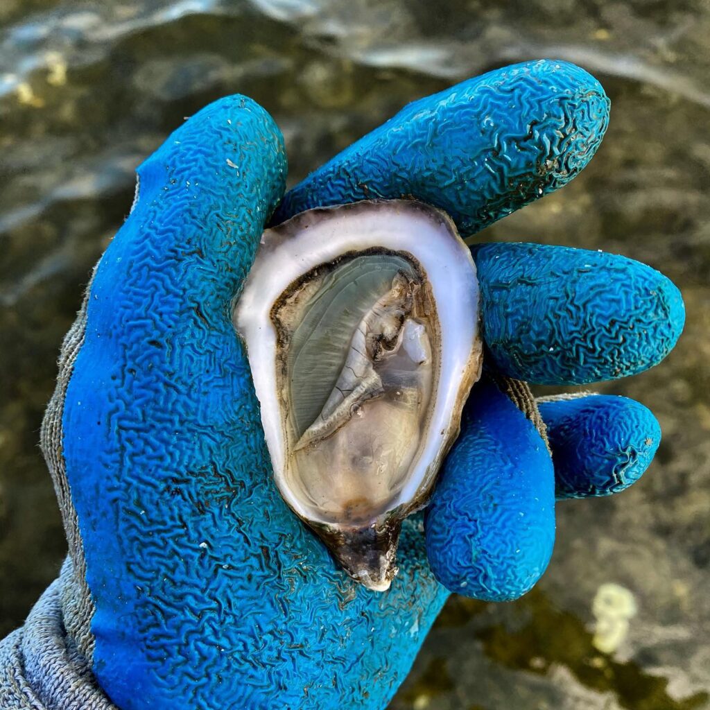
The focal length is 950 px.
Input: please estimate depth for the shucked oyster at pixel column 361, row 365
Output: 21.3 cm.
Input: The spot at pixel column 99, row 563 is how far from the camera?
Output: 18.6 cm.
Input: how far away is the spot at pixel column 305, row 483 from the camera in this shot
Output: 21.1 cm.
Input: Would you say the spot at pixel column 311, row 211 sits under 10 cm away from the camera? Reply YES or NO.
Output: NO.
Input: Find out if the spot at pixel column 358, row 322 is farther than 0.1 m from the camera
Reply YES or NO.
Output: YES.
